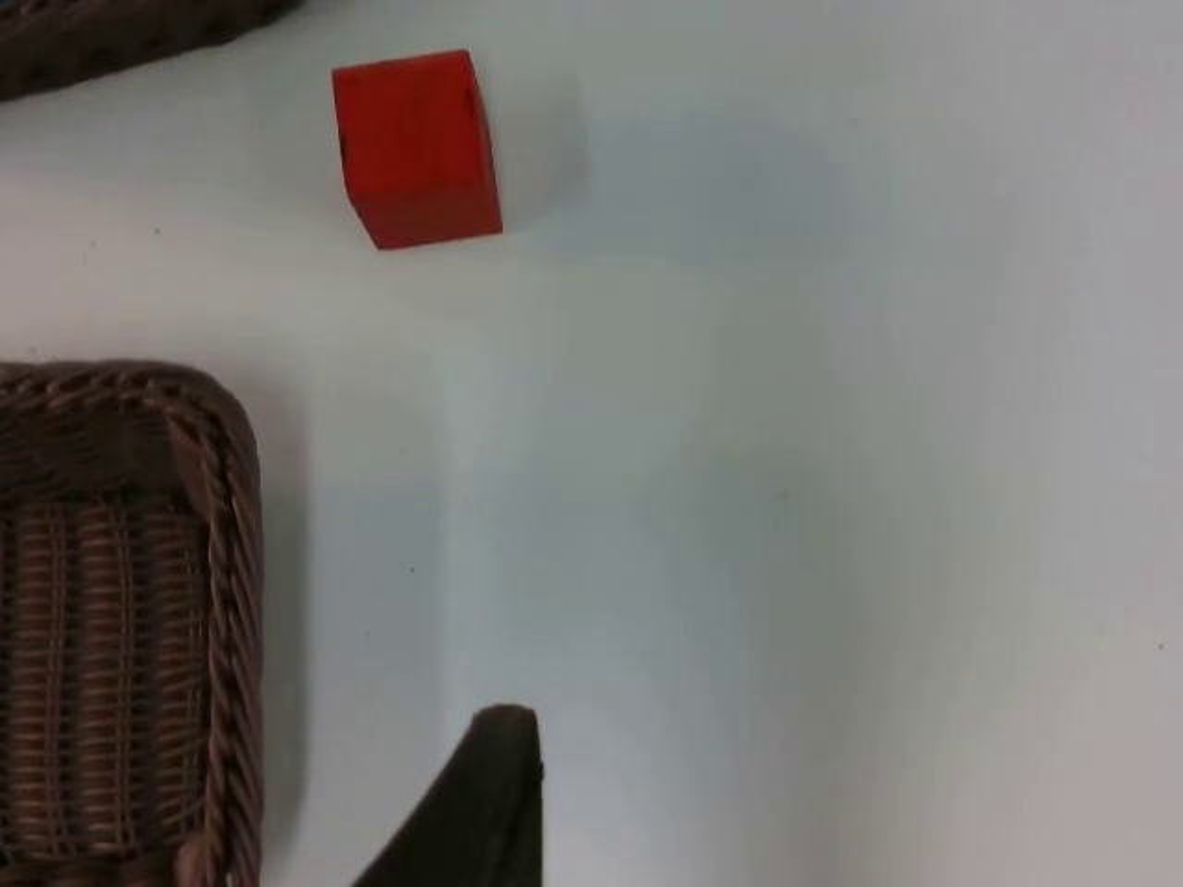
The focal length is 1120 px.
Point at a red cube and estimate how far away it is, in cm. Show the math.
Location: (413, 128)
Edges: (402, 60), (429, 241)
Apparent size = √((429 − 402)² + (241 − 60)²) = 183 px
Real size ≈ 6.5 cm
Distance from the camera = focal length × real size ÷ apparent size = 1120 × 6.5 ÷ 183 = 39.8 cm
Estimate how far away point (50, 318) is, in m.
0.44
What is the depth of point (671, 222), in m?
0.44
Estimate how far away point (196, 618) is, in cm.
40.0
